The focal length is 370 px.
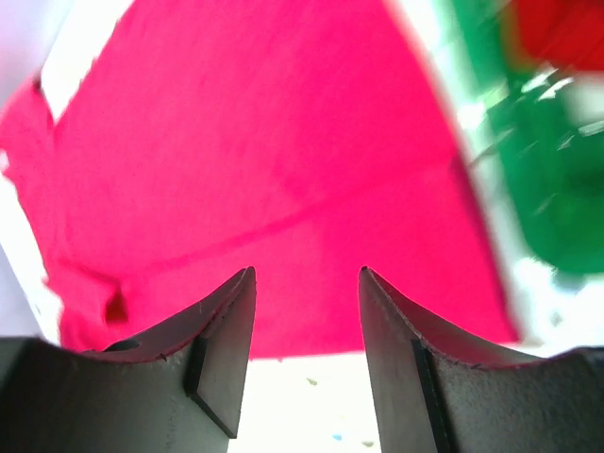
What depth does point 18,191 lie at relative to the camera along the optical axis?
59.9 centimetres

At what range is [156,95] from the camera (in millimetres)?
339

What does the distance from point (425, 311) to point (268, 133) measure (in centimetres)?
21.3

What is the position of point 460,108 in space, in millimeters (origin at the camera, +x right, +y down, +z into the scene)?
(82, -68, 201)

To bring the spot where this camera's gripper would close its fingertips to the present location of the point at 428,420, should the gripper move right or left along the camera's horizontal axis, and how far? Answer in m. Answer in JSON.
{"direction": "right", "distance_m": 0.022}

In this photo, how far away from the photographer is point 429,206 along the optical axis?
8.85 inches

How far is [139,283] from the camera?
0.455m

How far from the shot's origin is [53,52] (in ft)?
1.379

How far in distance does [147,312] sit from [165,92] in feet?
0.897

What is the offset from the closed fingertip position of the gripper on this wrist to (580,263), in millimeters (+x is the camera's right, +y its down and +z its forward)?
(116, -5, 6)

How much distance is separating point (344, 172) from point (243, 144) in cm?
9.3

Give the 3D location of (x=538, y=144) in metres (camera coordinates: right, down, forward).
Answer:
(0.114, -0.044, 0.183)

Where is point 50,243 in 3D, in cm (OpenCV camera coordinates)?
(-41.2, 1.8, 58.4)

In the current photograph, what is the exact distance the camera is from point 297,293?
30.8 centimetres

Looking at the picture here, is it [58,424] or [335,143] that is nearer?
[58,424]

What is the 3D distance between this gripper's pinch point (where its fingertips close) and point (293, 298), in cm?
16.7

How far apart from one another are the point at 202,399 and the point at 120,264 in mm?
450

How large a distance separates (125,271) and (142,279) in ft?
0.115

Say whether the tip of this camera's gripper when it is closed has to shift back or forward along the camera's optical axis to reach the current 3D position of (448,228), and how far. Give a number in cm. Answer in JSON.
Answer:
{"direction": "forward", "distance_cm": 7.3}

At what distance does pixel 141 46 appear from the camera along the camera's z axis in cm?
33.2

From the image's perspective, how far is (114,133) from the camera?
15.50 inches

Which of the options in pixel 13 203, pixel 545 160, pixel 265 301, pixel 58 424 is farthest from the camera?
pixel 13 203

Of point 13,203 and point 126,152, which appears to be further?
point 13,203

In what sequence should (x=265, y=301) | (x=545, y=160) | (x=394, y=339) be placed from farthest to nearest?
(x=265, y=301) → (x=545, y=160) → (x=394, y=339)

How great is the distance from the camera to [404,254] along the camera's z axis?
24.3 centimetres

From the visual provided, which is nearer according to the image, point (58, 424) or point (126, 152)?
point (58, 424)

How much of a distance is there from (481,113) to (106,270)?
1.601 feet
